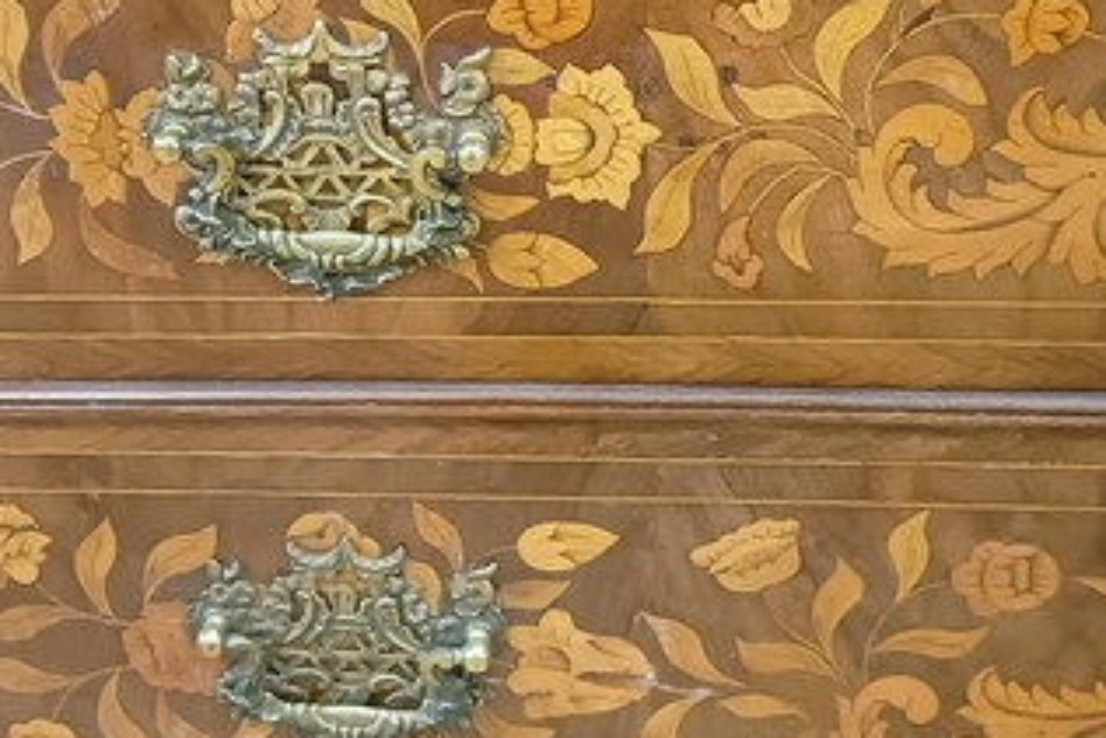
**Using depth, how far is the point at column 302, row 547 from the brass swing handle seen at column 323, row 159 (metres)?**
roughly 0.168 metres

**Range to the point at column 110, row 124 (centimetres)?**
roughly 97.4 centimetres

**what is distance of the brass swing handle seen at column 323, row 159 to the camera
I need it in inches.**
roughly 38.2 inches

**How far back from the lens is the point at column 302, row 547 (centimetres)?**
roughly 105.3 centimetres

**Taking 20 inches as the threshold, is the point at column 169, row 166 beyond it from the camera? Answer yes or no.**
yes

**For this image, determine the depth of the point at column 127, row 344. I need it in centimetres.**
roughly 101.1 centimetres

